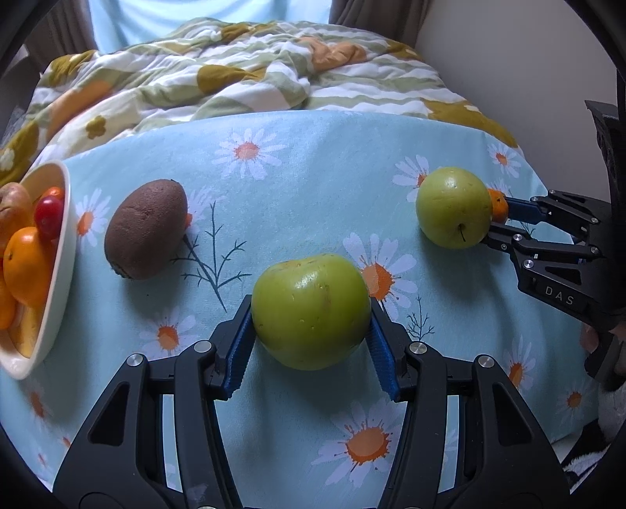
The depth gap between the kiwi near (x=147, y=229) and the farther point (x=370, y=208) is 2.2 inches.
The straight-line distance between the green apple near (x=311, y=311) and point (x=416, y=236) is 4.2 inches.
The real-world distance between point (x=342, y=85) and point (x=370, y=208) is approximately 21.1 inches.
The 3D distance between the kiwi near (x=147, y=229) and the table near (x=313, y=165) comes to 4.7 inches.
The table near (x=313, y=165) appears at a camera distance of 6.7 inches.
